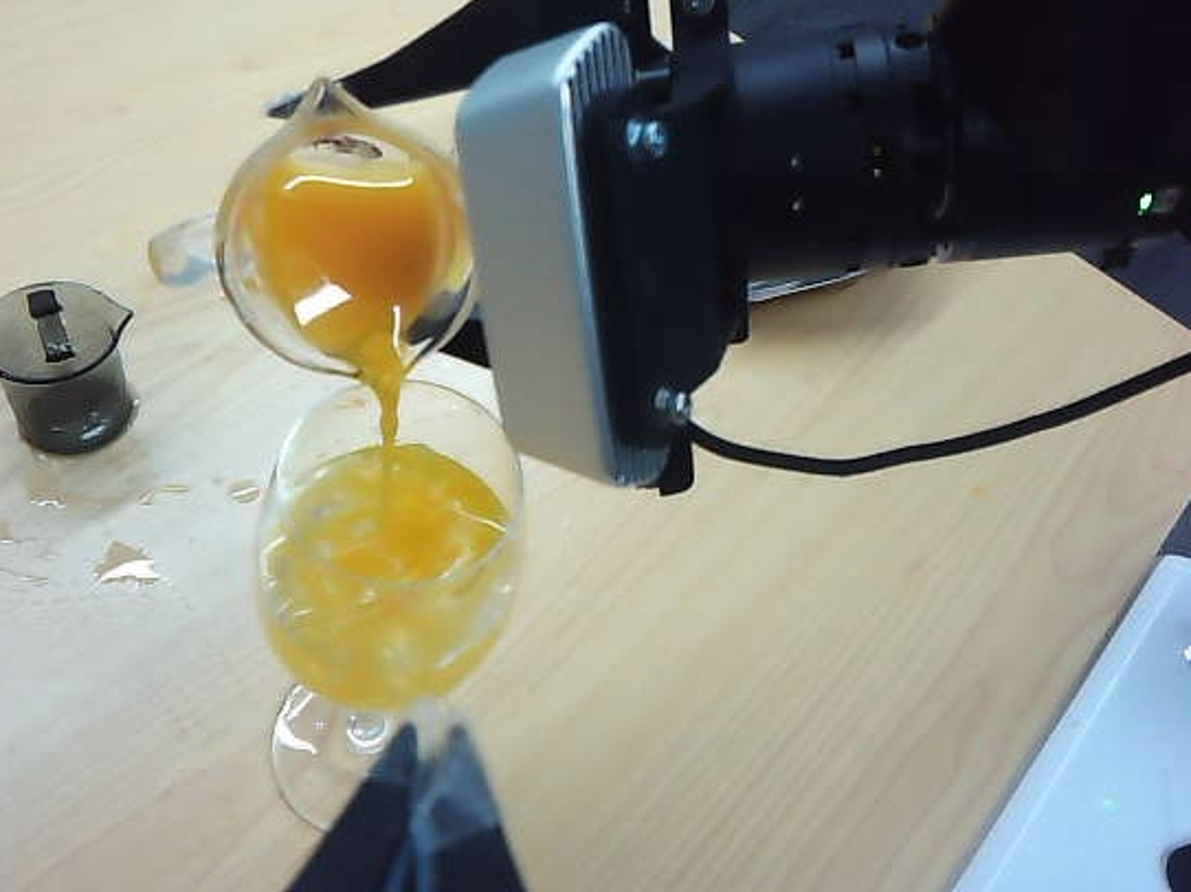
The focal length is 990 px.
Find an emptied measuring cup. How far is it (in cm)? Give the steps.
Location: (49, 337)
Endpoints: (46, 284), (50, 449)
Apparent size = √((50 - 46)² + (449 - 284)²) = 165 px
Actual size ≈ 7.7 cm
Depth = focal length × actual size / apparent size = 990 × 7.7 / 165 = 46.2 cm
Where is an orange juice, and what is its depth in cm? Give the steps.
Location: (385, 594)
Endpoints: (261, 584), (513, 570)
Apparent size = √((513 - 261)² + (584 - 570)²) = 252 px
Actual size ≈ 7.0 cm
Depth = focal length × actual size / apparent size = 990 × 7.0 / 252 = 27.5 cm
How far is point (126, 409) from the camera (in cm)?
48.3
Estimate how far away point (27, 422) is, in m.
0.46
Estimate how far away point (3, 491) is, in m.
0.46
